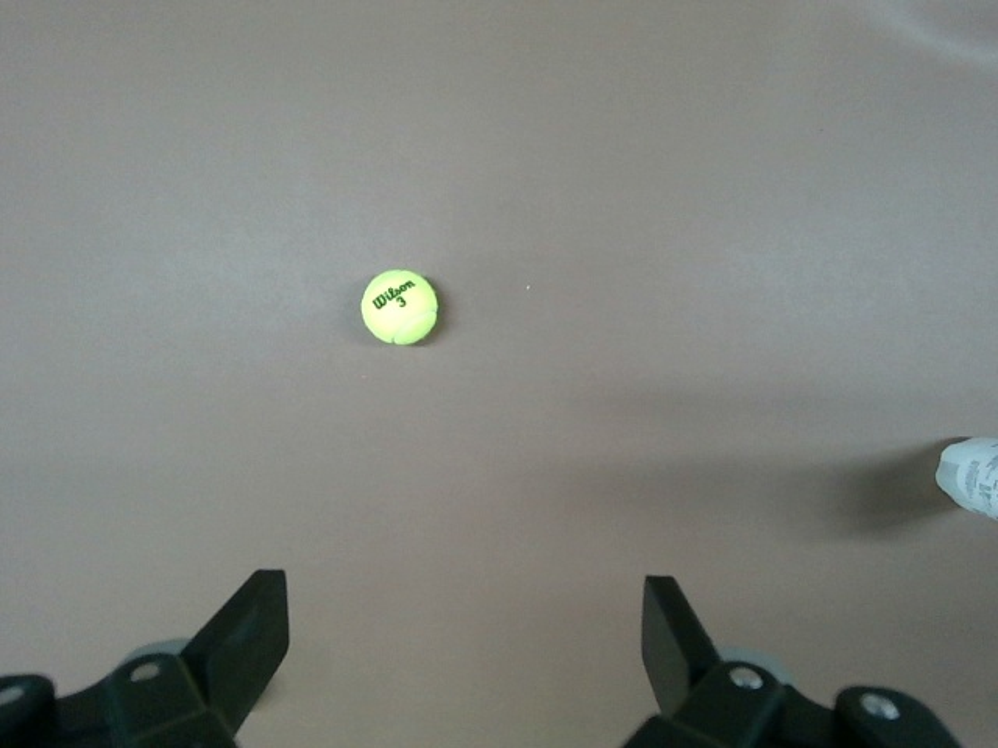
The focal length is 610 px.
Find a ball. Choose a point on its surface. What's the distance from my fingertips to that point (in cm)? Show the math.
Where the fingertips would meet: pixel (465, 609), depth ≈ 16.4 cm
Ball: pixel (399, 299), depth ≈ 53.6 cm
Ahead = object depth - fingertip depth = 53.6 - 16.4 = 37.2 cm
Right of the fingertips ≈ -8.2 cm
Down from the fingertips ≈ -13.4 cm
Straight-line distance = √(ahead² + right² + down²) = √(37.2² + (-8.2)² + (-13.4)²) = 40.4 cm
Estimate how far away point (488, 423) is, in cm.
60.7
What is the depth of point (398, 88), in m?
0.576
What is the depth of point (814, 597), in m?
0.628
